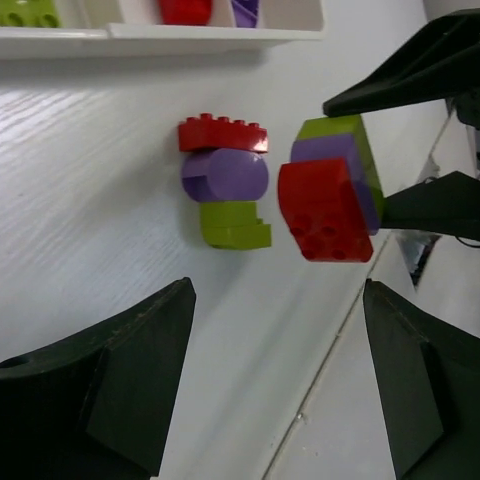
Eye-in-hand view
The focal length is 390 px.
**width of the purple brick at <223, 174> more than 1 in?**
Yep.

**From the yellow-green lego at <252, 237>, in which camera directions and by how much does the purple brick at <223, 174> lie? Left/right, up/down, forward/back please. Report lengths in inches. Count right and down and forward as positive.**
(-0.7, -1.8, -0.9)

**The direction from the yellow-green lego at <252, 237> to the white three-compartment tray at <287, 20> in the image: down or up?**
up

